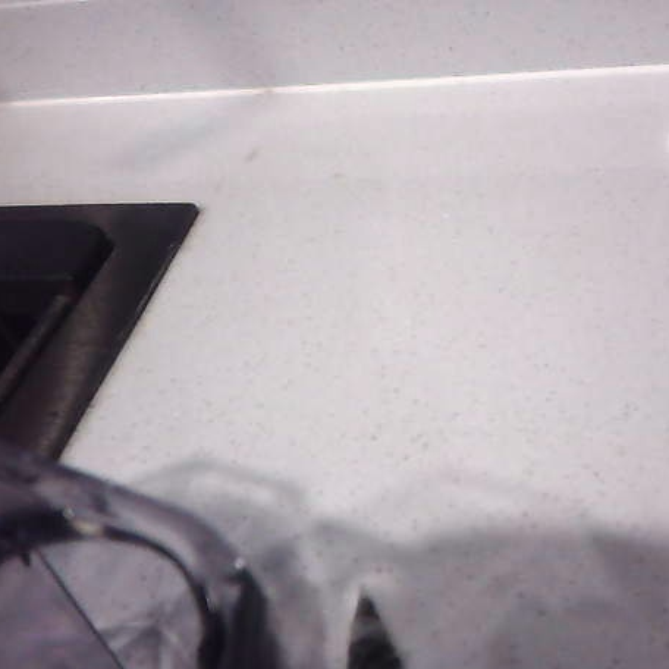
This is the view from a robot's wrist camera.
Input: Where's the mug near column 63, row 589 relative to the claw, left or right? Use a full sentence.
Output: Aligning the TCP with the mug near column 63, row 589 requires a shift to the left.
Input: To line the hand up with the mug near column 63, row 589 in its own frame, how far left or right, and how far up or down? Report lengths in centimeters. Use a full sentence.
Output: In the gripper frame, pointing the fingers straight at the mug near column 63, row 589 calls for a shift of 6.7 centimeters to the left and 5.0 centimeters down.
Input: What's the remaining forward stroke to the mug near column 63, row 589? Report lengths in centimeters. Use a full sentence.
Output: Along the tool axis, the mug near column 63, row 589 sits beyond the tool tip by 4.3 centimeters.
